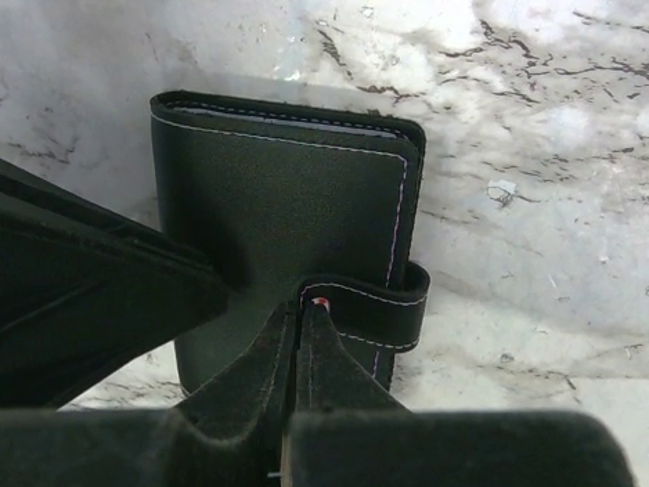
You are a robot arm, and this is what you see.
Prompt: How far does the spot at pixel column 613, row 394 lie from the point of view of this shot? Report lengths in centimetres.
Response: The camera is 16.5 centimetres from the spot at pixel column 613, row 394.

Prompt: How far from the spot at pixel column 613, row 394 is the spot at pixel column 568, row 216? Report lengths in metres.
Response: Around 0.063 metres, point to point.

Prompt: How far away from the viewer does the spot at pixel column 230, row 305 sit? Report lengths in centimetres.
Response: Around 16.5 centimetres.

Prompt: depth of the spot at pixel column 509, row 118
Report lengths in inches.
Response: That's 5.3 inches.

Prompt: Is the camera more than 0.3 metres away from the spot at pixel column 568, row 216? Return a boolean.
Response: false

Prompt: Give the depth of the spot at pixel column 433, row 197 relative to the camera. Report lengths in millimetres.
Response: I'd estimate 150 millimetres.

